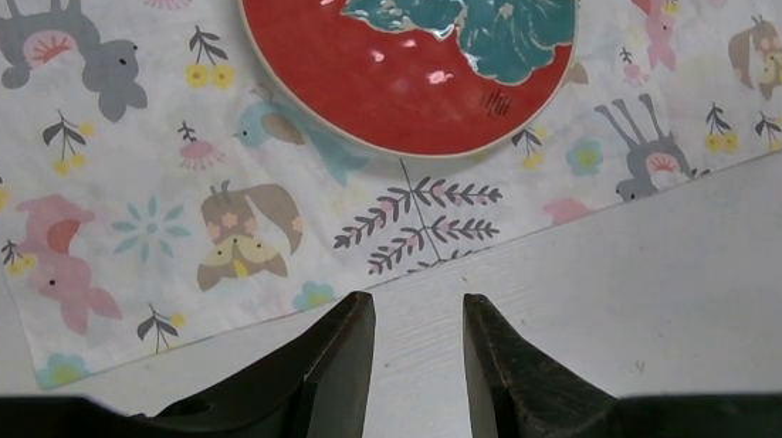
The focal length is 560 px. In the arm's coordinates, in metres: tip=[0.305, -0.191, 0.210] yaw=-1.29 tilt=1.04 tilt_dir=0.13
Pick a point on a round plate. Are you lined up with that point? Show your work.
Round plate: pixel (412, 16)
Where the gripper would land if it went straight down: (351, 313)
Offset right in the picture ≈ 0.035 m
Offset up in the picture ≈ 0.189 m
Picture right, in the arm's axes = (cos(yaw), sin(yaw)) = (cos(-1.29), sin(-1.29)) = (0.277, -0.961)
Picture up, in the arm's axes = (-sin(yaw), cos(yaw)) = (0.961, 0.277)
Move = offset right × picture right + offset up × picture up = 0.035 × (0.277, -0.961) + 0.189 × (0.961, 0.277) = (0.191, 0.019) m
Target = tip + move = (0.305, -0.191) + (0.191, 0.019) = (0.496, -0.172) m
Distance to move = √(0.191² + 0.019²) = 0.192 m
Lined up (within 0.02 m)? 0.192 ≥ 0.02, so no
